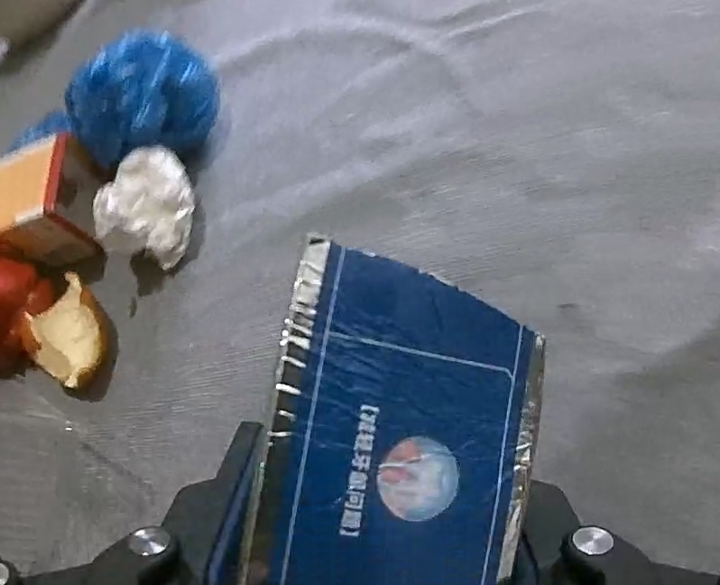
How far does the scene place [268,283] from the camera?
0.654 feet

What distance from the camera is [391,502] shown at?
82 millimetres

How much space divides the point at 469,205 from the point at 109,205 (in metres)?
0.138

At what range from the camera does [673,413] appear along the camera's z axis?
0.128m

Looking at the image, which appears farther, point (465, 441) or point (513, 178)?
point (513, 178)

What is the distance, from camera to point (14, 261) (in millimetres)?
226

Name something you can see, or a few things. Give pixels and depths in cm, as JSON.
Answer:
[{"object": "flat blue foil packet", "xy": [395, 521], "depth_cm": 8.1}]

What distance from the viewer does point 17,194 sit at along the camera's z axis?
214 mm

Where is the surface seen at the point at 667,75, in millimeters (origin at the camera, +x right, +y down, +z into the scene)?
(112, -79, 170)

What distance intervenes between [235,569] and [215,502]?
0.044 ft

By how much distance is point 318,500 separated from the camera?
8.0cm

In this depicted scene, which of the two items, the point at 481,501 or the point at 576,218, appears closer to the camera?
the point at 481,501

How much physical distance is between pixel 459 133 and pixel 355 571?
157mm

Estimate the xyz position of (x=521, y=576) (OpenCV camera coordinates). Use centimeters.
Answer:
(2.6, 4.6, 7.9)

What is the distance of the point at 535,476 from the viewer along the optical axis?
138 mm

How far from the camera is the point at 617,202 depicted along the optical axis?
0.160m

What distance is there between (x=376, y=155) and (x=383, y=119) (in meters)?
0.018

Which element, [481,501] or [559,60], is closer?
[481,501]
